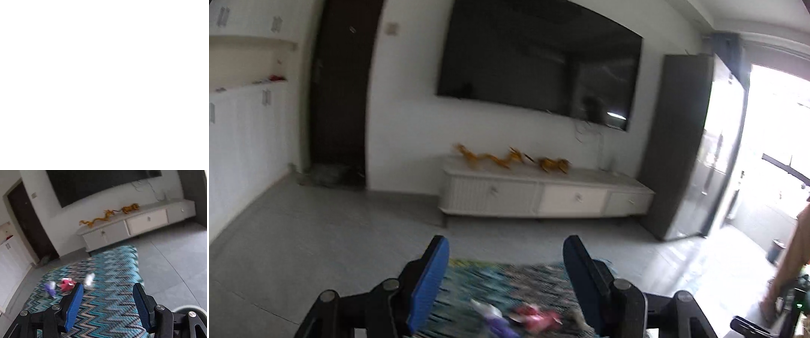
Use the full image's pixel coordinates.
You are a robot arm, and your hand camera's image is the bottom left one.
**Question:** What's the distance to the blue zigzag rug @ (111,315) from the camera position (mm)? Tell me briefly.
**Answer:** The blue zigzag rug @ (111,315) lies at roughly 294 mm from the camera.

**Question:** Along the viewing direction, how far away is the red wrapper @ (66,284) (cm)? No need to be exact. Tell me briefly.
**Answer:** Looking through the camera, the red wrapper @ (66,284) is about 45 cm away.

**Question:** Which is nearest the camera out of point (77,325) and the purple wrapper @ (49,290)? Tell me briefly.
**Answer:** Of point (77,325) and the purple wrapper @ (49,290), the shallower in depth is point (77,325).

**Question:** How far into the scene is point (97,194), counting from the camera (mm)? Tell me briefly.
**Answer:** The estimated depth of point (97,194) from the camera is 1442 mm.

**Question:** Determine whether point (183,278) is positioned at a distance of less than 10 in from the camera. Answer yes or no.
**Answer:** No

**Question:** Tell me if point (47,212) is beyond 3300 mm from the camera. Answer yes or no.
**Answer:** No

